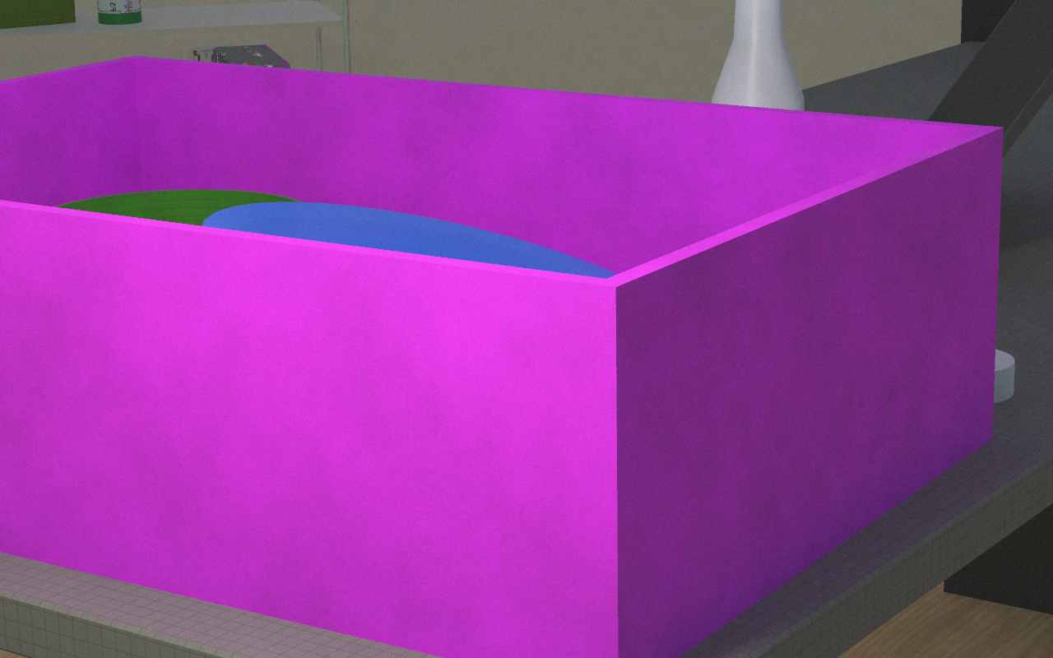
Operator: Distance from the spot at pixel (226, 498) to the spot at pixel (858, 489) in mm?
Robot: 304 mm
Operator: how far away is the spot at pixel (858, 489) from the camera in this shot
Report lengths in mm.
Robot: 1117 mm
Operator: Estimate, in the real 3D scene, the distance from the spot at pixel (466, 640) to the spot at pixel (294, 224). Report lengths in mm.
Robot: 309 mm
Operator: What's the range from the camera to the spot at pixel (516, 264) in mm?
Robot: 1242 mm
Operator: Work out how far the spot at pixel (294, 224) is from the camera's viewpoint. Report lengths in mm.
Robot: 1203 mm
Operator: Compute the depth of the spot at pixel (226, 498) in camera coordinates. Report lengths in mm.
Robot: 1028 mm
